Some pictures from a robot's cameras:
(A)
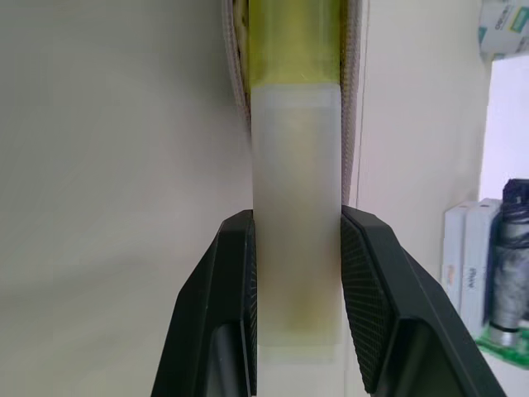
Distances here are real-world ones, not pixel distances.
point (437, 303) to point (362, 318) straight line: 1.6 cm.
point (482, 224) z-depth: 42.7 cm.
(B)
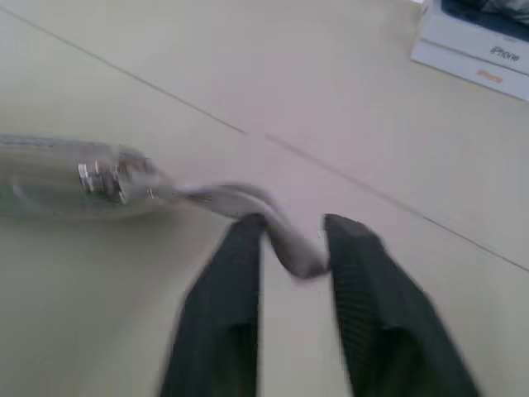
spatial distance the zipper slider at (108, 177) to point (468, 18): 40.4 cm.
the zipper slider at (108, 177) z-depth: 14.5 cm.
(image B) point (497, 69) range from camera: 37.3 cm.
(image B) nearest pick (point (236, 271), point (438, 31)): Point (236, 271).
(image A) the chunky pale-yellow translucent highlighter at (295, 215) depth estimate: 8.7 cm.
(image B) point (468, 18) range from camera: 35.2 cm.
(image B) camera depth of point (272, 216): 9.3 cm.
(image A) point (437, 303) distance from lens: 6.1 cm.
